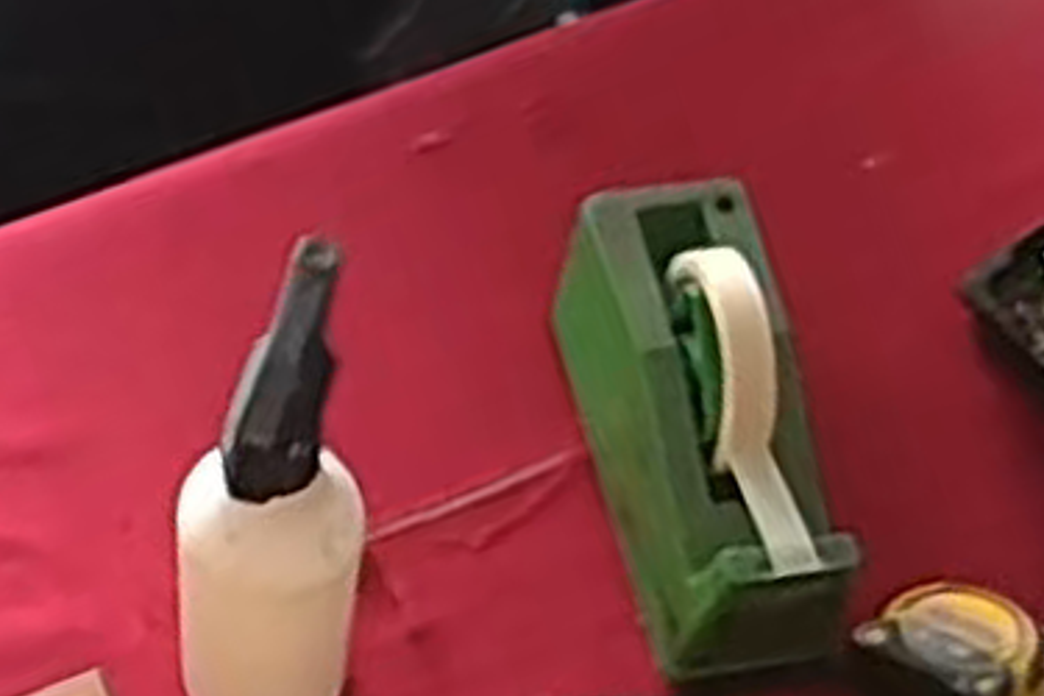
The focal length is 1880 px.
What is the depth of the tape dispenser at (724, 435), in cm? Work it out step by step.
Edges: (627, 191), (774, 674)
Real size ≈ 21.8 cm
Size in the image = √((774 - 627)² + (674 - 191)²) = 505 px
Distance from the camera = focal length × real size / size in the image = 1880 × 21.8 / 505 = 81.2 cm
